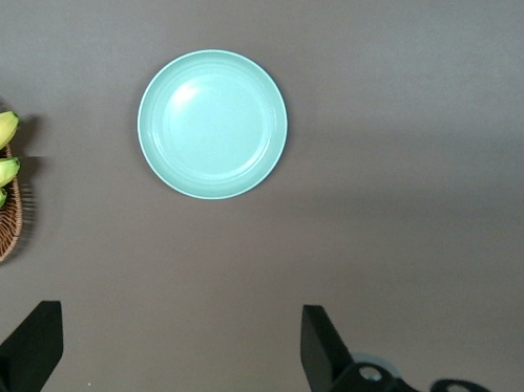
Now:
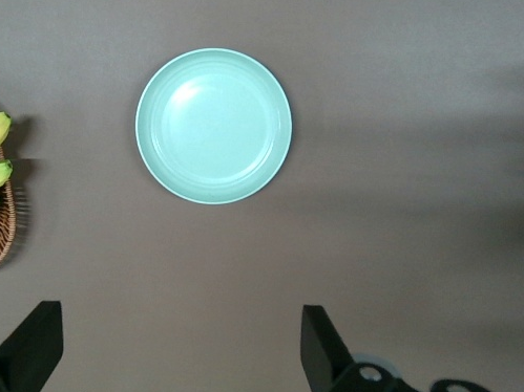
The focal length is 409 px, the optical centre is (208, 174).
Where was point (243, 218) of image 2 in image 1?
[241, 213]
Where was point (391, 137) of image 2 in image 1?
[382, 135]
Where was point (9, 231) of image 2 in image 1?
[16, 226]
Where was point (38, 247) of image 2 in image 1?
[43, 242]
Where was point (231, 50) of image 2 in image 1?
[229, 52]
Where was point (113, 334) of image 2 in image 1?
[116, 327]
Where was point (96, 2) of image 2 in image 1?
[99, 6]
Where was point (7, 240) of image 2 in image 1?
[14, 235]
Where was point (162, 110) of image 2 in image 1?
[163, 109]
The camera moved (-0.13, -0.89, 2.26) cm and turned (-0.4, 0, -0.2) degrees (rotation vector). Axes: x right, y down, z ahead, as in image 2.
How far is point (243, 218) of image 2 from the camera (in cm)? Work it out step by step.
In image 1: (241, 213)
Lens distortion: small
With the camera's turn undone = (241, 213) rotated by (0.4, 0, 0.2) degrees = (241, 210)
Parallax in y = 210 − 218 = -8 px, too small to triangulate
Depth by eye ≈ 56.9 cm
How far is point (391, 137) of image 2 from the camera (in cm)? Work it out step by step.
In image 1: (382, 135)
Lens distortion: small
With the camera's turn undone = (382, 135) rotated by (0.4, 0, 0.2) degrees = (382, 133)
Parallax in x = 382 − 391 = -9 px, too small to triangulate
Depth by eye ≈ 54.0 cm
